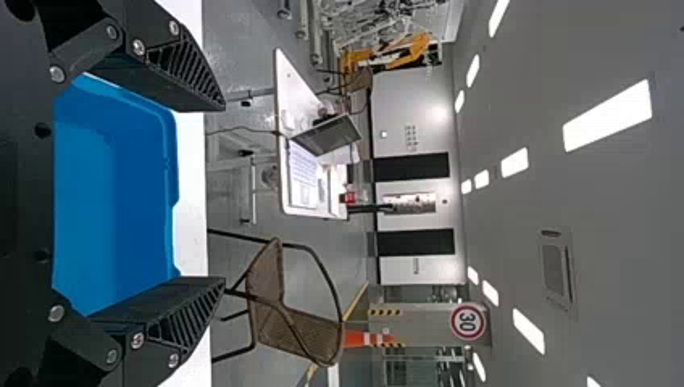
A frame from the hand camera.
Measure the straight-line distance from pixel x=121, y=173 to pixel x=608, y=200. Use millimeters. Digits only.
3435
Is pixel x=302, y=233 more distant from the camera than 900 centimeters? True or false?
False.
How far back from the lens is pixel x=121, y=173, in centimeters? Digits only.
43.0
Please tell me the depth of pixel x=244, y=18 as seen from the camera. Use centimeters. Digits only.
268.3
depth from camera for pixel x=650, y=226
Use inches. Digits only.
94.0
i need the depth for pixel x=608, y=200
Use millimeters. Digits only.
2856
